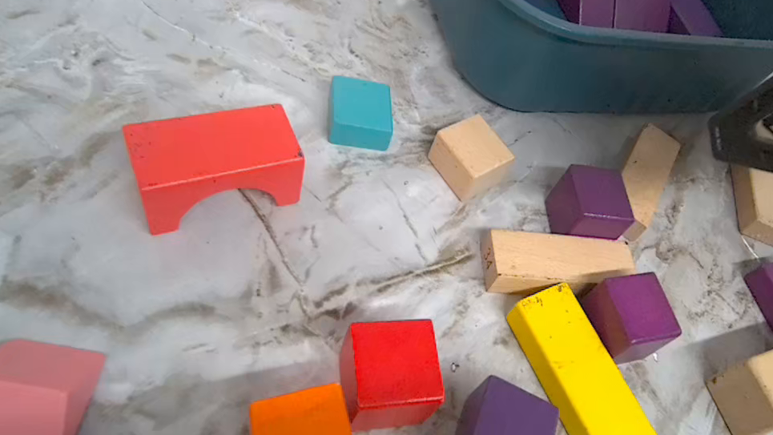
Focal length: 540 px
[request] Suppose the planner mirrors the frame horizontally. Which side, left or right, holds the purple brick at (629, 309)?
[reply] left
[request] Would sliding the purple brick at (629, 309) leftward in the image start closing the horizontal gap to the light blue cube at (362, 99)?
[reply] yes
[request] After turning the picture upside down, would the light blue cube at (362, 99) end up nearer the bottom edge than the purple brick at (629, 309)?
[reply] yes
